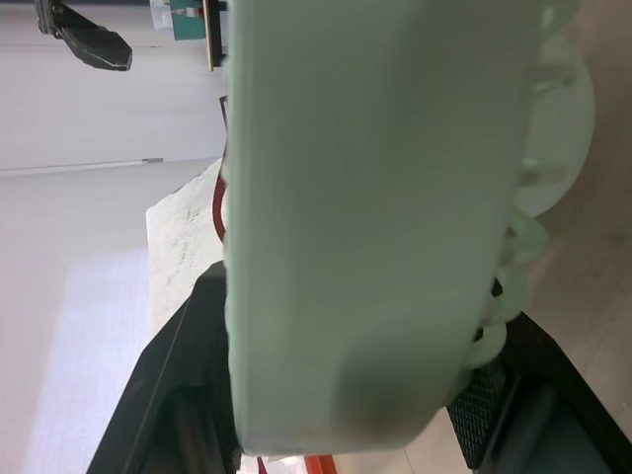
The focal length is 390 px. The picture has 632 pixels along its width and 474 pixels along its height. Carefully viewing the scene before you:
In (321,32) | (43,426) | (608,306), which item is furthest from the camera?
(43,426)

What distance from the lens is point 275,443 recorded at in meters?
0.066

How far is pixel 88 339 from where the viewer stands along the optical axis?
89.4cm

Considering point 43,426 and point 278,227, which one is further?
point 43,426

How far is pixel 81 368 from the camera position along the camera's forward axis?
2.803ft

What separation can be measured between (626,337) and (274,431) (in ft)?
0.277

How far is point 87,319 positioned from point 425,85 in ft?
3.464

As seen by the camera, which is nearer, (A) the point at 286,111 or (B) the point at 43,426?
(A) the point at 286,111

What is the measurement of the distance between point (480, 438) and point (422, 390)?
16 millimetres

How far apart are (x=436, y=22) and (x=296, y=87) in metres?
0.021

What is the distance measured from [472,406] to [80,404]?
3.168ft

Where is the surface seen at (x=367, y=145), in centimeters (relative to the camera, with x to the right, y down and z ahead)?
(0.8, -1.3, 5.6)

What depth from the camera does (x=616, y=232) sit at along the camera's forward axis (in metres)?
0.088

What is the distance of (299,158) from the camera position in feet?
0.183

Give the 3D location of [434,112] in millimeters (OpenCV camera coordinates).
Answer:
(17, -18, 56)

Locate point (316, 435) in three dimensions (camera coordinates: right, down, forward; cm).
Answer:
(0.0, 3.4, 6.5)

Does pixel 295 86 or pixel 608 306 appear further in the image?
pixel 608 306

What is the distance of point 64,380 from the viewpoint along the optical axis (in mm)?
838

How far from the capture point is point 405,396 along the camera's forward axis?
0.205 feet

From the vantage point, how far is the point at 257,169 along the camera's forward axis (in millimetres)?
56

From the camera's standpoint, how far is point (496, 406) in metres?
0.063

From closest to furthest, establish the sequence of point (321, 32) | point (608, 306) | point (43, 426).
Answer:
point (321, 32) < point (608, 306) < point (43, 426)
